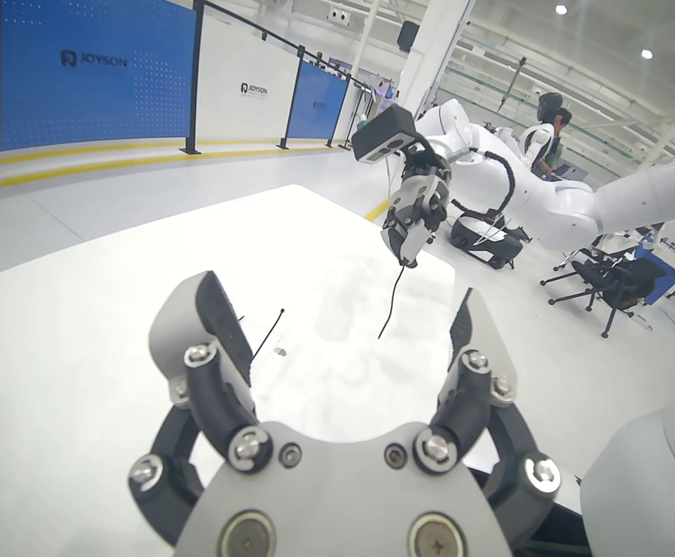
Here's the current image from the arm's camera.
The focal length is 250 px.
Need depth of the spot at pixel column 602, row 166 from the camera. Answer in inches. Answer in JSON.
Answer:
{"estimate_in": 147.4}
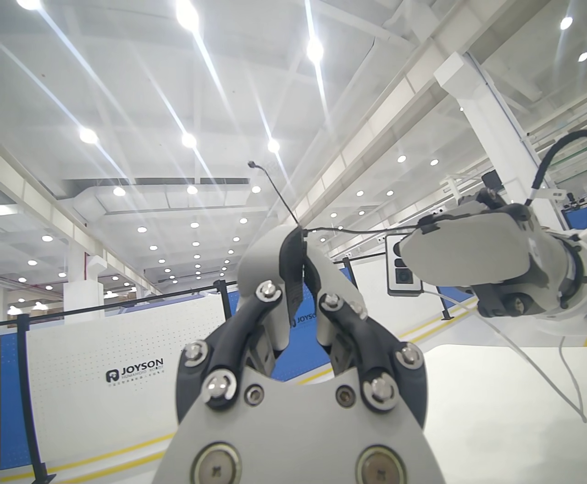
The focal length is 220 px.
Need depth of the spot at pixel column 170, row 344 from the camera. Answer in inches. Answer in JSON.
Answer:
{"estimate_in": 69.1}
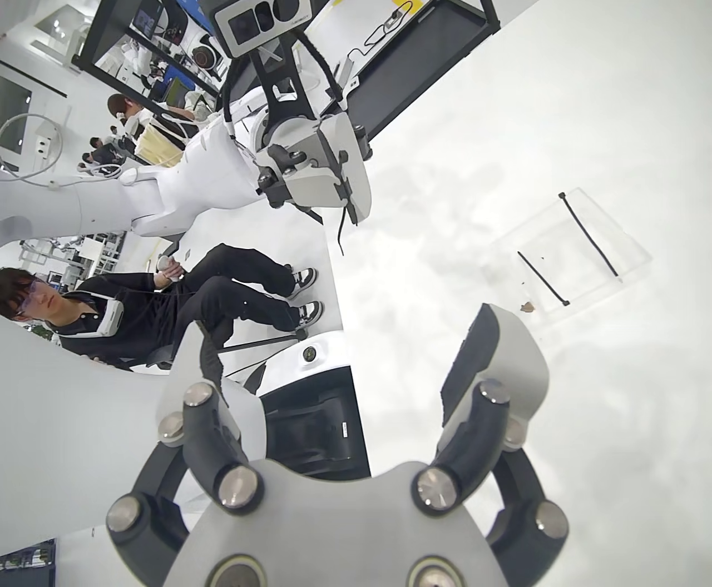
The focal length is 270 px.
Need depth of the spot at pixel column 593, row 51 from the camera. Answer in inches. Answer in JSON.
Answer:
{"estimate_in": 11.3}
